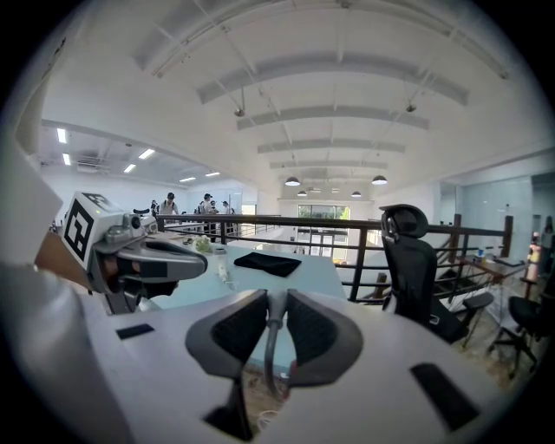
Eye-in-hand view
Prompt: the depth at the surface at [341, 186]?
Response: 5.65 meters

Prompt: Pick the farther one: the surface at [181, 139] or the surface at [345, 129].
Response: The surface at [345, 129]

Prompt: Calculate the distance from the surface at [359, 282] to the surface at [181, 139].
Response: 4.06 meters

